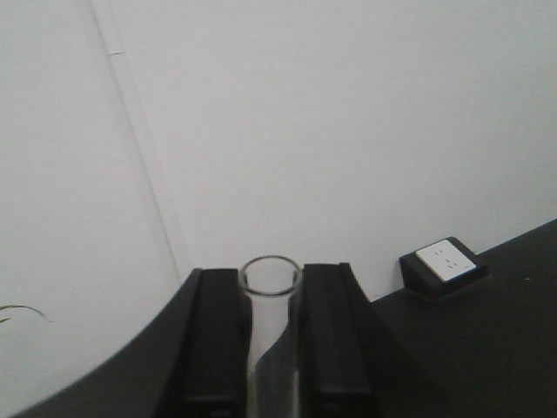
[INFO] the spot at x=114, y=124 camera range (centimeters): 68.7
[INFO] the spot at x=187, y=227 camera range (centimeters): 74.3
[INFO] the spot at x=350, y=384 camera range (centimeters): 7.6
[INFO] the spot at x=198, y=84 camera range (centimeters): 73.4
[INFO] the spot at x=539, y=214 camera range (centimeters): 107.2
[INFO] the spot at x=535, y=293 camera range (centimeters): 79.2
